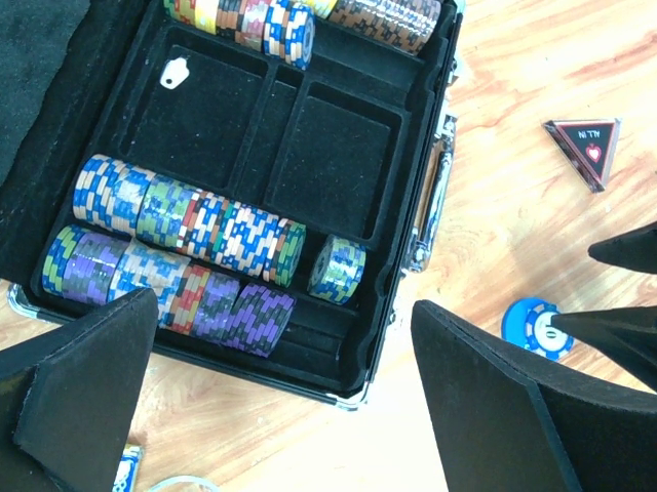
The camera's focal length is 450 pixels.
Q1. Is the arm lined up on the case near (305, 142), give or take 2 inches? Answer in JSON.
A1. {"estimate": false}

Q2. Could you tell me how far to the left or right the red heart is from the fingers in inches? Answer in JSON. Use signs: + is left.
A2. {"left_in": -9.7}

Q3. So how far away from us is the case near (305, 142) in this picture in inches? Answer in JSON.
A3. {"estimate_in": 12.1}

